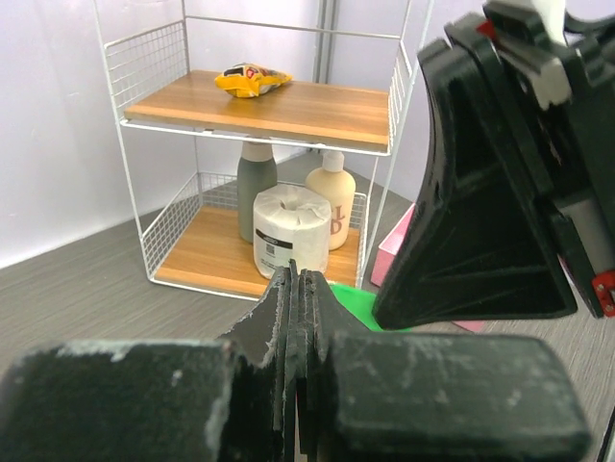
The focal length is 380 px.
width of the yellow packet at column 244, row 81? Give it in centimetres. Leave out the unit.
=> 3.5
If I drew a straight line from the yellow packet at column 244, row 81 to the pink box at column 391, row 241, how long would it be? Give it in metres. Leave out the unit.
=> 0.316
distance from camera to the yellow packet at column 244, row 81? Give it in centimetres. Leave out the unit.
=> 44.2
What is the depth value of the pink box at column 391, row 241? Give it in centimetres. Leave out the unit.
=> 58.9
